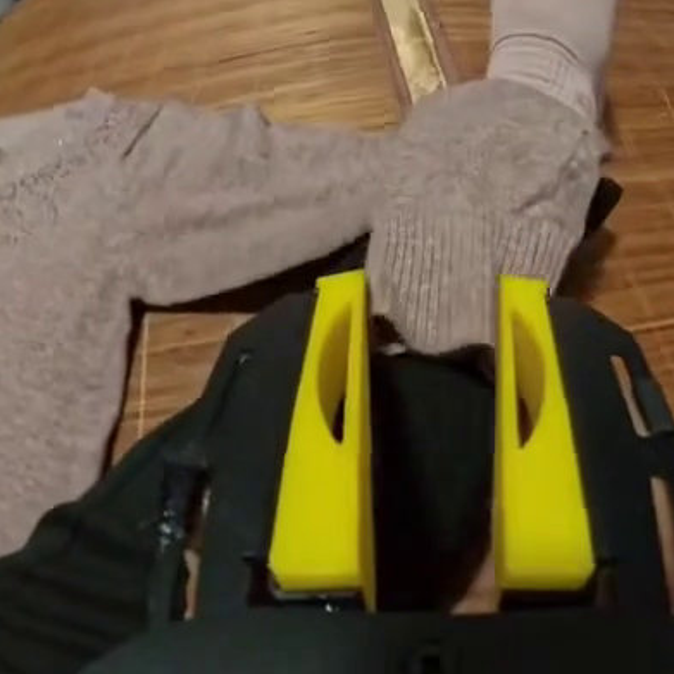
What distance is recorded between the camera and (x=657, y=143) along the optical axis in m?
0.339

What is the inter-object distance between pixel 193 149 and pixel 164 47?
0.255 metres

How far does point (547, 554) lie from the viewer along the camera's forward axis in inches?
2.38

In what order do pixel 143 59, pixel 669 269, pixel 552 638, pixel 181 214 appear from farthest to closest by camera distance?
pixel 143 59 > pixel 181 214 > pixel 669 269 > pixel 552 638

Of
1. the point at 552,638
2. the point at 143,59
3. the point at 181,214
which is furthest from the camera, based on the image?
the point at 143,59

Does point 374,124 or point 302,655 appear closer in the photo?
point 302,655

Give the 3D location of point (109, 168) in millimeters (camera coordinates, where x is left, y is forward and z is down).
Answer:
(221, 421, -153)

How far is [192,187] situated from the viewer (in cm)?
38.3

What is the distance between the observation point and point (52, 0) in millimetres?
756

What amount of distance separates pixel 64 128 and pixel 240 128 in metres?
0.237

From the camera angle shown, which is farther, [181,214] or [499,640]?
[181,214]

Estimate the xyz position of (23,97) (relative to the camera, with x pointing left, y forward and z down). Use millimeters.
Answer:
(449, 551, -312)

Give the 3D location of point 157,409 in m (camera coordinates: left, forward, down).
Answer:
(0.117, 0.306, 0.047)

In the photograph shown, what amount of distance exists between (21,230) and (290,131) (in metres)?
0.275

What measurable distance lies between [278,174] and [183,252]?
0.095 m

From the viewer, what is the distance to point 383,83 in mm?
421

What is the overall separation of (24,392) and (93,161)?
23.3cm

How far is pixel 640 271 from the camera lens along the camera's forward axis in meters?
0.287

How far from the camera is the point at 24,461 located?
1.000 ft

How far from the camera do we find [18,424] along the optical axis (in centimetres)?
31.8

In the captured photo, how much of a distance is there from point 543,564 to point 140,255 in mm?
363

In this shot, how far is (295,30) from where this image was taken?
499 millimetres

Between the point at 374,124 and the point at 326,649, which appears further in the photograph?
the point at 374,124
